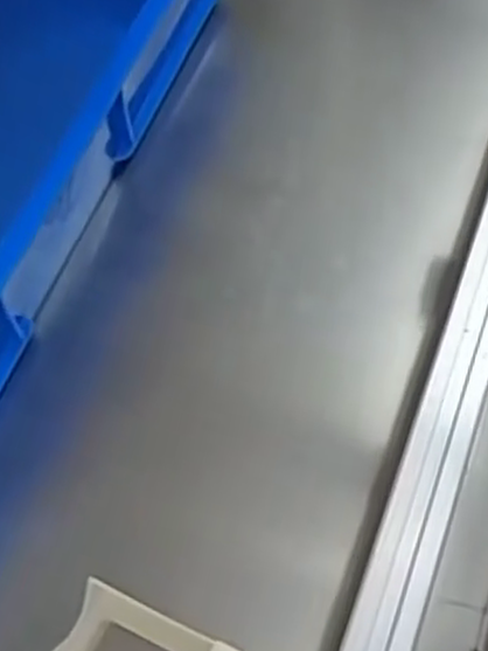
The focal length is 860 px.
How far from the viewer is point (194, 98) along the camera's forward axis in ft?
2.38

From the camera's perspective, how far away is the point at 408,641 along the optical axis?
1.293 ft

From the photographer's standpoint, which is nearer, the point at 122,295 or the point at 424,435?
the point at 424,435

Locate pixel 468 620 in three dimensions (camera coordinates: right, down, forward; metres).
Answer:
(0.126, 0.165, 0.483)

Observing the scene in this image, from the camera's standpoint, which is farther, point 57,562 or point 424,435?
point 57,562

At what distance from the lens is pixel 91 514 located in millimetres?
706

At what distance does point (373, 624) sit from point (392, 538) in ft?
0.13

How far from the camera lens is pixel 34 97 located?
0.77m

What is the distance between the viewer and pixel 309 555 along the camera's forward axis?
774 mm

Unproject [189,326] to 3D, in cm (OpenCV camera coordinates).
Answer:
(-4.5, 0.1, 70.9)

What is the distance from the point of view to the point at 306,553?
772mm

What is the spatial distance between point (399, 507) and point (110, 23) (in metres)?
0.53

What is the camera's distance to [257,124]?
75.0 cm

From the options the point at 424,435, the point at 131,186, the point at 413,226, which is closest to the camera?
the point at 424,435

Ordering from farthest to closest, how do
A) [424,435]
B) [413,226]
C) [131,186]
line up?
1. [413,226]
2. [131,186]
3. [424,435]

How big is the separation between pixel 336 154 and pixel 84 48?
245 millimetres

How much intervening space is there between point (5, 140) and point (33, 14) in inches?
4.53

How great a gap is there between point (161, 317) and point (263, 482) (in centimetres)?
17.8

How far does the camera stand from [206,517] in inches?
29.41

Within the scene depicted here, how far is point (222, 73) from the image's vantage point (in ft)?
2.44

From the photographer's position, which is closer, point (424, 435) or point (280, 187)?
point (424, 435)

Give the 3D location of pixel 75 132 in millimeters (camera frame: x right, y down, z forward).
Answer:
(-150, -172, 766)

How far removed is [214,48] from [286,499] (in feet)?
1.31
